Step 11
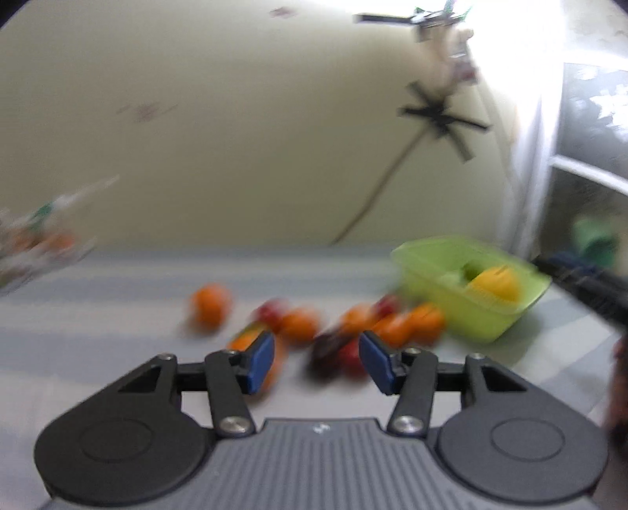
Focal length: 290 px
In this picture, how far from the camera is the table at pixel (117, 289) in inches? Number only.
11.2
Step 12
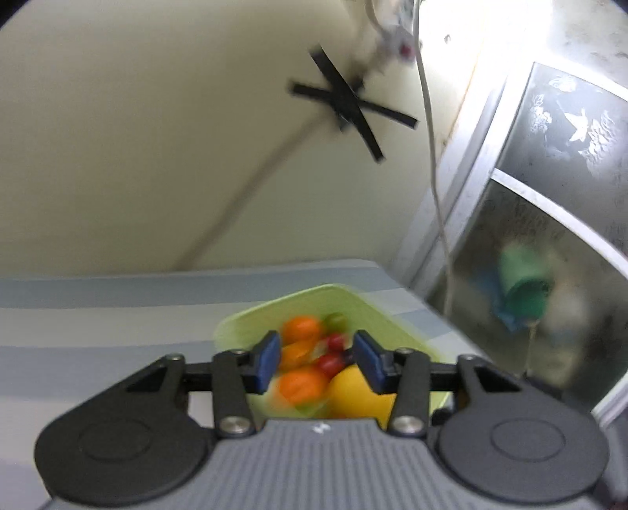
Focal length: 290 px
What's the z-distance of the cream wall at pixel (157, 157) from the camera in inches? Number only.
10.5
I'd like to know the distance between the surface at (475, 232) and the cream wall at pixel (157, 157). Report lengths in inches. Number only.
21.2
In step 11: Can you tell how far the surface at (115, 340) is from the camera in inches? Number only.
8.2
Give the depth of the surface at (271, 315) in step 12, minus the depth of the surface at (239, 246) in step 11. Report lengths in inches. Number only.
-7.7
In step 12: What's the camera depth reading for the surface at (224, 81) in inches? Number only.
10.1
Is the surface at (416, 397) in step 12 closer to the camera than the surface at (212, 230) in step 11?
Yes.
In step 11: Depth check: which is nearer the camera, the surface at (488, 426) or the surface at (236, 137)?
surface at (488, 426)
